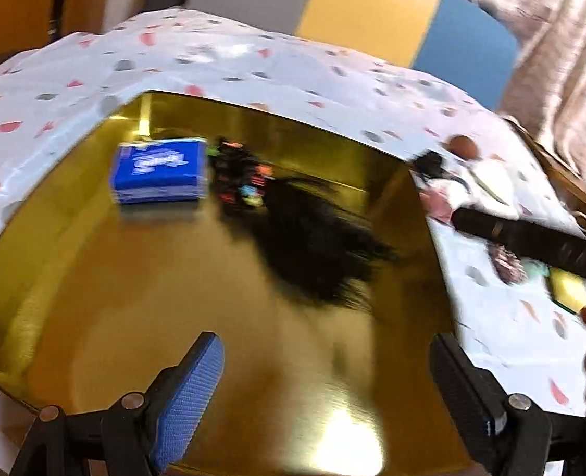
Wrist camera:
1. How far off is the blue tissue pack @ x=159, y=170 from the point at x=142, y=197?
About 2.5cm
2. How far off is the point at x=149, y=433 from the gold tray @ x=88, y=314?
About 13.7cm
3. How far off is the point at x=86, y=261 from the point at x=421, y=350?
About 23.6cm
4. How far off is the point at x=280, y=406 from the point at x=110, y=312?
About 11.7cm
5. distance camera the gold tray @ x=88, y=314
About 16.6cm
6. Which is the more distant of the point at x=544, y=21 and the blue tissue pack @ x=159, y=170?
The point at x=544, y=21
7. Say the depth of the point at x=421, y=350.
About 19.3cm
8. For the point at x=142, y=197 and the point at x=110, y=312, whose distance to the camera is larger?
The point at x=142, y=197
